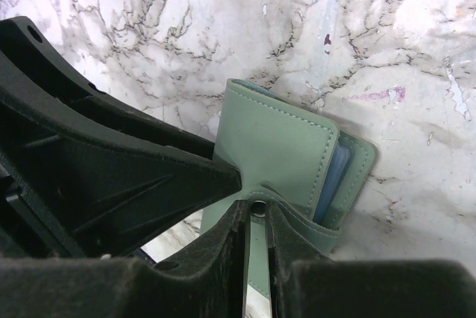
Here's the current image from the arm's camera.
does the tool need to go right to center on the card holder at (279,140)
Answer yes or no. yes
